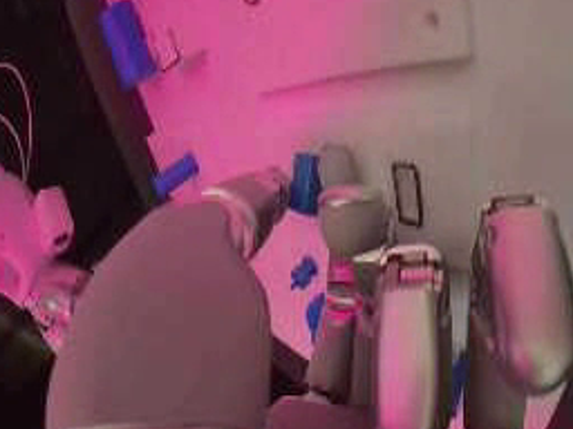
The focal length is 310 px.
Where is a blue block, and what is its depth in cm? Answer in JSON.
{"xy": [124, 36], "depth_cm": 20.6}
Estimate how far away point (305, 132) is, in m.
0.146
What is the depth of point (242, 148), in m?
0.195
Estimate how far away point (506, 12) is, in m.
0.066
